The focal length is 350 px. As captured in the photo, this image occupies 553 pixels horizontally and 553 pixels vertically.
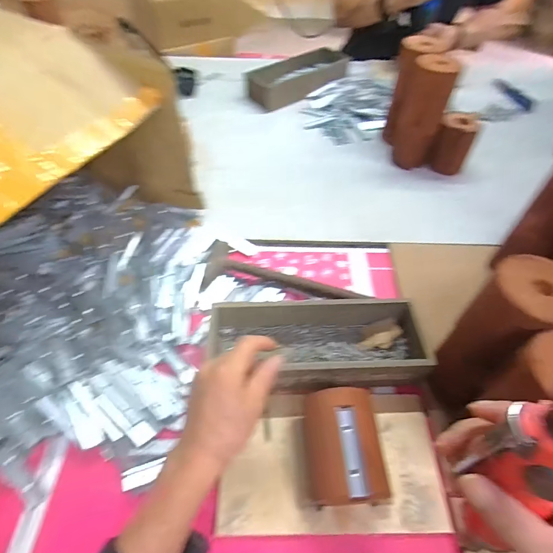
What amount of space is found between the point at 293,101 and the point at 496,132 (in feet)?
1.71

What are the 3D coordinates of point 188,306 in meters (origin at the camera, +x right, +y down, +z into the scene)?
(-0.129, 0.043, 0.511)

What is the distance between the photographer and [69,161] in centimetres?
37.4

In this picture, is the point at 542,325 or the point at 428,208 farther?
the point at 428,208

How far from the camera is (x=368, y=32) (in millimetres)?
1041

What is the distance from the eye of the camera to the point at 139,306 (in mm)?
500

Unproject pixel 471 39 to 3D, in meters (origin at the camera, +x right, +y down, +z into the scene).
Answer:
(0.568, -0.690, 1.015)

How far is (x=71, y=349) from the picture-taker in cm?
46.6

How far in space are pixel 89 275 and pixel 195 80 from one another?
671 millimetres

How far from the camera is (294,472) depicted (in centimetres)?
40.0

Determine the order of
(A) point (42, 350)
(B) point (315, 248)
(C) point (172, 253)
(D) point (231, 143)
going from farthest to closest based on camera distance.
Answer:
(D) point (231, 143)
(B) point (315, 248)
(C) point (172, 253)
(A) point (42, 350)

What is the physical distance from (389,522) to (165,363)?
0.32 m

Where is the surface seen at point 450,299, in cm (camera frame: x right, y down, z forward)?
(24.1, 3.2, 48.2)

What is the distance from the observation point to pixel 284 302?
0.55 meters

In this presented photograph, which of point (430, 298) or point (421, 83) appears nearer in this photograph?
point (430, 298)

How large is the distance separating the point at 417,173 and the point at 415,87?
0.17 m

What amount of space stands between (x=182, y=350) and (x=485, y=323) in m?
0.37

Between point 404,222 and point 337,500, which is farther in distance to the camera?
point 404,222

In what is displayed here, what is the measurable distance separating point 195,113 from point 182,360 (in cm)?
64.9

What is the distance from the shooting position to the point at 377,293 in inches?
22.42

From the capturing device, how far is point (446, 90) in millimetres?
630

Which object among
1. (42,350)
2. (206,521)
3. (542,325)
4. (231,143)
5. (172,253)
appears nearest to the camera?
(542,325)

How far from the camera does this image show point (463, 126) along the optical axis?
2.257ft
